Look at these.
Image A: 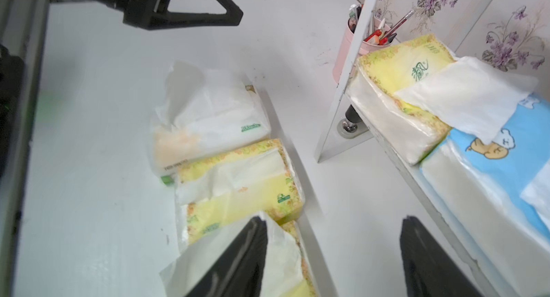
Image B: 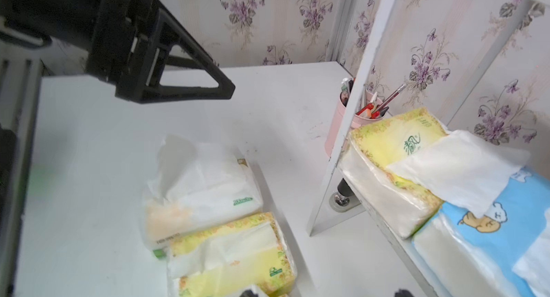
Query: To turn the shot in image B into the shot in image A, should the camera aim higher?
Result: no
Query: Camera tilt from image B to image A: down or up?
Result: down
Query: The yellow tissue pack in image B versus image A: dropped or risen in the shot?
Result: dropped
